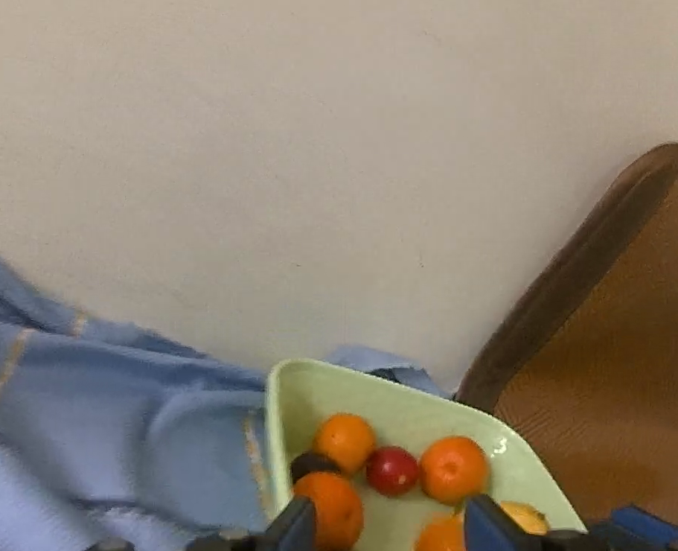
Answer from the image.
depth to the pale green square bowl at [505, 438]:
323 mm
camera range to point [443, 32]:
266 mm
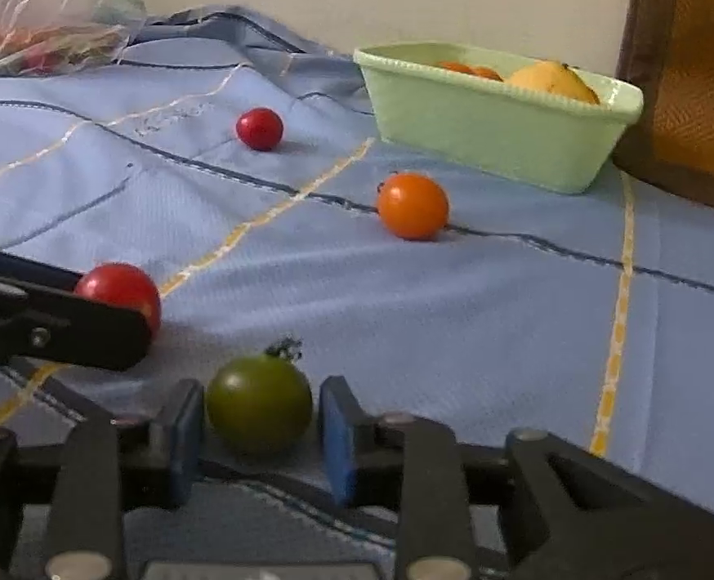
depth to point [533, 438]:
93 mm
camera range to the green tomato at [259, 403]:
135 mm
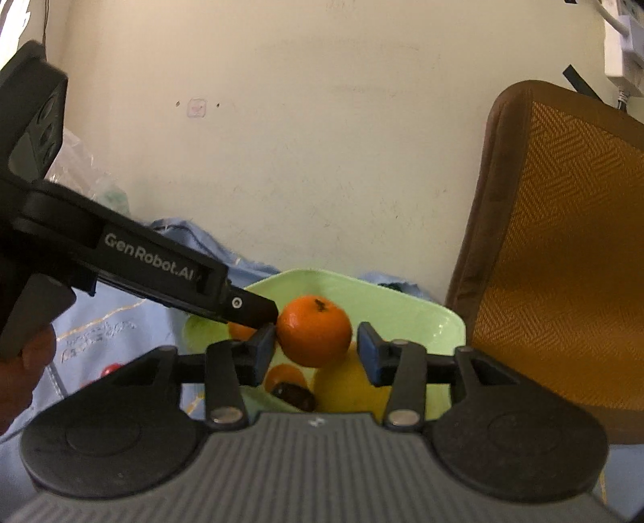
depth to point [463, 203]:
260 mm
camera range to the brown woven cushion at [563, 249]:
210 mm
